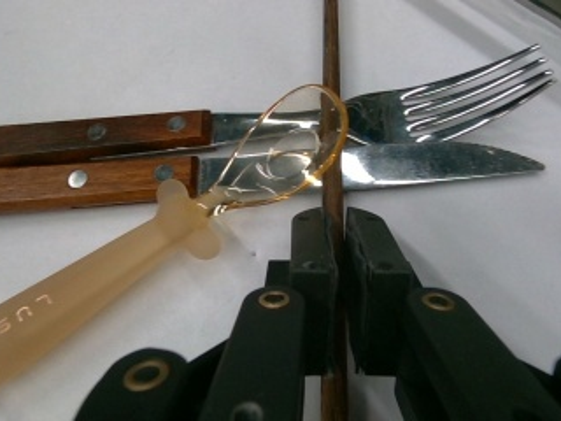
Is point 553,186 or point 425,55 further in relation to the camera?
point 425,55

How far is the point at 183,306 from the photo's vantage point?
0.113 meters

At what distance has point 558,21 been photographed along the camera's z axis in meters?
0.136

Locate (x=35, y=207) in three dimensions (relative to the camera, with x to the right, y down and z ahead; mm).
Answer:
(-76, -1, 122)

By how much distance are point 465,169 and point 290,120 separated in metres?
0.057

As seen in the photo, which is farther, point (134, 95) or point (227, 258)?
point (134, 95)

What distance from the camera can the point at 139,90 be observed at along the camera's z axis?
143mm

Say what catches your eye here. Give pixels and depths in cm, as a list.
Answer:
- wood-handled fork (416, 97): 12.7 cm
- wood-handled knife (416, 167): 11.9 cm
- thin brown chopstick (328, 53): 13.7 cm
- translucent amber spoon (142, 255): 10.5 cm

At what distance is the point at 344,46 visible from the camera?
5.58 inches

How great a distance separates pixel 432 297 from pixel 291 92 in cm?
8.9

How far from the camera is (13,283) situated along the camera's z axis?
12.0 cm

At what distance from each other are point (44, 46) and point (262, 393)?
0.168m

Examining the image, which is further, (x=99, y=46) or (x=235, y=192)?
(x=99, y=46)

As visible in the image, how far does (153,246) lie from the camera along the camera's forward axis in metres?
0.105

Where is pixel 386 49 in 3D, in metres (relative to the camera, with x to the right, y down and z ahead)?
(0.040, -0.060, 0.139)

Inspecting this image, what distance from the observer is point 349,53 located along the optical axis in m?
0.140

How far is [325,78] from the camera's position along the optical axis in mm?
134

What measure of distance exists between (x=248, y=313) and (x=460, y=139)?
9.7 cm
